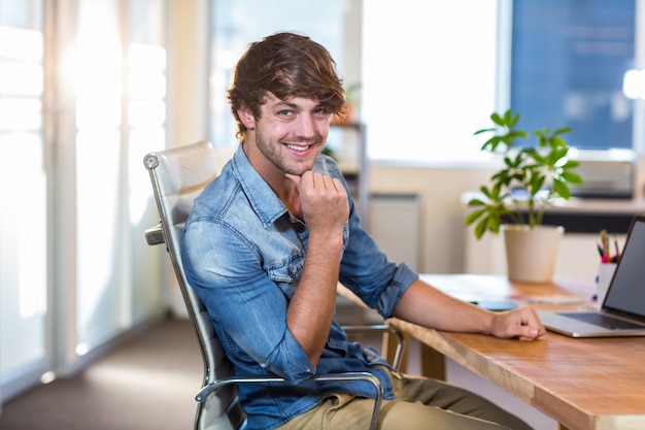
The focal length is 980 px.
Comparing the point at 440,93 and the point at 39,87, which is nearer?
the point at 39,87

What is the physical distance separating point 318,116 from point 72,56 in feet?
8.69

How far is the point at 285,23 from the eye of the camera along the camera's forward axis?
5922 millimetres

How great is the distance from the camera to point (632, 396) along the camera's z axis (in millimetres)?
1491

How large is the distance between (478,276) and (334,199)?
117 centimetres

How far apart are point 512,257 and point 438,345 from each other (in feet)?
2.75

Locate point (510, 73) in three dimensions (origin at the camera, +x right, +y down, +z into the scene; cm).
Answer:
(115, -86, 596)

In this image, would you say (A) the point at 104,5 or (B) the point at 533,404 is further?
(A) the point at 104,5

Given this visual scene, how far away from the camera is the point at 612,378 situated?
162cm

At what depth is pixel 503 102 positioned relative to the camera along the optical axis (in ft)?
19.5

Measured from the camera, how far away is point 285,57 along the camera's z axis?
1911 mm

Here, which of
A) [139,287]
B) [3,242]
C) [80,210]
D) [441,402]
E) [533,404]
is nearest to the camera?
[533,404]

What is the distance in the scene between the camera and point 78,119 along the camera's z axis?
447 centimetres

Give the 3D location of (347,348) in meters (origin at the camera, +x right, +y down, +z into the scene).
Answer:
(0.05, 0.28, 2.09)

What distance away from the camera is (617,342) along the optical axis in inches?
76.9

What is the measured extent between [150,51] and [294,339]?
401 cm

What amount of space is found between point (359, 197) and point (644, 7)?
2.05 metres

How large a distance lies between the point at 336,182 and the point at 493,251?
298 centimetres

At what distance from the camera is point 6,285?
3842 millimetres

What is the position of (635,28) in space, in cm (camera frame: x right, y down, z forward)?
(189, -113, 590)

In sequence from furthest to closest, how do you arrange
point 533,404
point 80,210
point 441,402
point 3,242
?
point 80,210 → point 3,242 → point 441,402 → point 533,404

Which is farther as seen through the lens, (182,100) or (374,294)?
(182,100)

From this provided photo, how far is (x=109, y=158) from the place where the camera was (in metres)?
4.92
